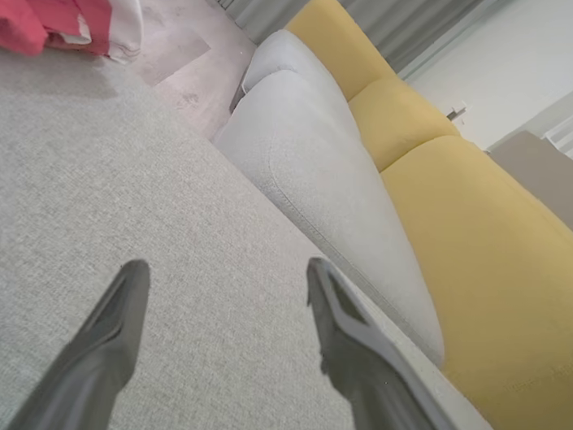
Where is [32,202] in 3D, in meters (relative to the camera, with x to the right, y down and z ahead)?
(-0.124, -0.007, 0.180)

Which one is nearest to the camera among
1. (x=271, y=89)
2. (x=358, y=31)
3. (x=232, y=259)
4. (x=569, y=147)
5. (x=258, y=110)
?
(x=232, y=259)

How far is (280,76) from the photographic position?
1432mm

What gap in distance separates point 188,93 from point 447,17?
9.288 feet

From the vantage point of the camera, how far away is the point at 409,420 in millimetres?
64

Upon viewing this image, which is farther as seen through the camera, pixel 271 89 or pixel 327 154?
pixel 271 89

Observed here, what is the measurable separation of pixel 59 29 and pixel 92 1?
0.030 meters

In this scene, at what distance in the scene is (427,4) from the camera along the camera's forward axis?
3.470 m

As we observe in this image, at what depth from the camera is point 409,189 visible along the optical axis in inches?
60.00

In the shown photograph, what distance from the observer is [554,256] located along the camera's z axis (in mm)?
933

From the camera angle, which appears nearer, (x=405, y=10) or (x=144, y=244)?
(x=144, y=244)

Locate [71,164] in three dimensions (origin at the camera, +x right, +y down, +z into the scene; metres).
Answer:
(-0.124, -0.030, 0.217)

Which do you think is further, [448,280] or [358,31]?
[358,31]

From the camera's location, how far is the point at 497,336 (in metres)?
0.858

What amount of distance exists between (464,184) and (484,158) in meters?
0.206

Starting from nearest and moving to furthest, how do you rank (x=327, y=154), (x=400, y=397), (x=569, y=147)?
(x=400, y=397), (x=327, y=154), (x=569, y=147)

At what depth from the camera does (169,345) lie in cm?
19.3

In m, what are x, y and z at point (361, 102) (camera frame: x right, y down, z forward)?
(0.458, -0.703, 2.625)

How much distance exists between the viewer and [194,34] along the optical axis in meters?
2.160

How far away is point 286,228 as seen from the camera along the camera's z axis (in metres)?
0.438

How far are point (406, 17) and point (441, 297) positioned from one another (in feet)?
10.323

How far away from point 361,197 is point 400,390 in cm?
83.4

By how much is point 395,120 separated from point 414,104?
128 mm
